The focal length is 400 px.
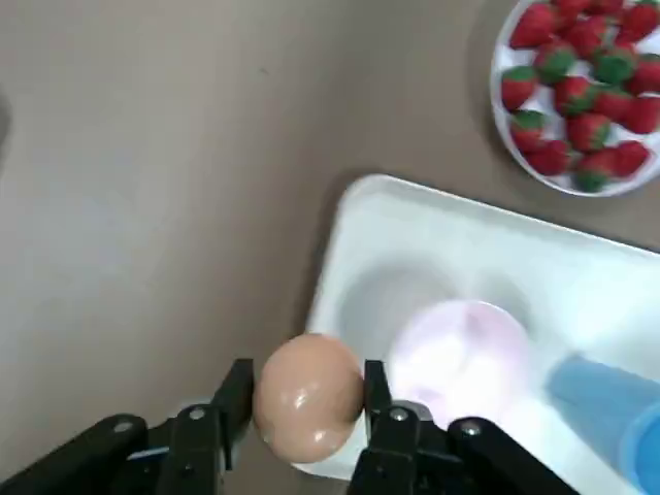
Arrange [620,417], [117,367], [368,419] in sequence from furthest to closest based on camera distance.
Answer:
1. [117,367]
2. [620,417]
3. [368,419]

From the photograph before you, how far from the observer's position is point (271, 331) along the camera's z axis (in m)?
0.339

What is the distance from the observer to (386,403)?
119 mm

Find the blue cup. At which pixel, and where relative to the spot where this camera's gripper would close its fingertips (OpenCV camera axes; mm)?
(607,407), offset (222, 69, 151)

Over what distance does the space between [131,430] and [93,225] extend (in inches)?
10.29

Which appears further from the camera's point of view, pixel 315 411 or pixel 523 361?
pixel 523 361

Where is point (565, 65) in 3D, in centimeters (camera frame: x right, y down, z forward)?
(18.6, -15.0, 31.6)

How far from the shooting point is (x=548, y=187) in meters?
0.353

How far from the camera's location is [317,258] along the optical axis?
0.337 metres

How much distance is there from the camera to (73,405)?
326mm

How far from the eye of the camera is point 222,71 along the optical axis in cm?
31.4

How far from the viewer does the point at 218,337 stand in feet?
1.097

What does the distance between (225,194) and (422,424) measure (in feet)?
0.858

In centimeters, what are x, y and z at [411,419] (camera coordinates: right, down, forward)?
(2.1, 4.4, 10.6)

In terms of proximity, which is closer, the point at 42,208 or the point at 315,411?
the point at 315,411

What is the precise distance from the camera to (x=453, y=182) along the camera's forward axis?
0.343 m

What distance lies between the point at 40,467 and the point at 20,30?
34.1 cm

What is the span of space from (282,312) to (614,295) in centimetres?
30.6
